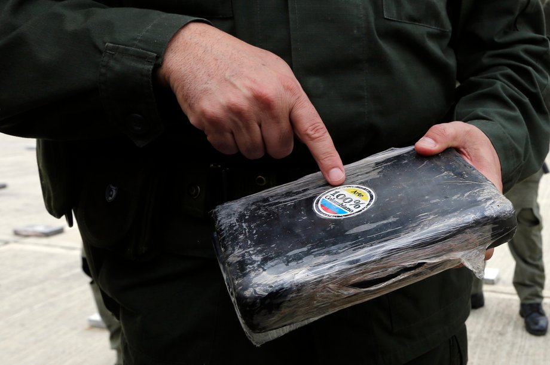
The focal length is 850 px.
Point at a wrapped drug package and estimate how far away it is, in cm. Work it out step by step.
Pixel: (354, 236)
Endpoints: (223, 274), (500, 195)
Size in the image = sqrt((500 - 223)^2 + (274 - 195)^2) = 288 px
True size: about 20.3 cm
Distance = focal length * true size / size in the image = 850 * 20.3 / 288 = 59.9 cm
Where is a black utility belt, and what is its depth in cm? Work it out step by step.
Pixel: (227, 185)
Endpoints: (183, 193), (313, 172)
Size in the image = sqrt((313 - 183)^2 + (193 - 172)^2) = 132 px
True size: about 10.7 cm
Distance = focal length * true size / size in the image = 850 * 10.7 / 132 = 68.9 cm
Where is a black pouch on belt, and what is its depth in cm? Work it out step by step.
Pixel: (121, 204)
Endpoints: (112, 249), (129, 157)
Size in the image = sqrt((129 - 112)^2 + (249 - 157)^2) = 94 px
True size: about 7.7 cm
Distance = focal length * true size / size in the image = 850 * 7.7 / 94 = 69.6 cm
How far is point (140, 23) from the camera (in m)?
0.633
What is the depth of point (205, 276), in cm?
70.1
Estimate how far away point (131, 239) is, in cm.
69.7
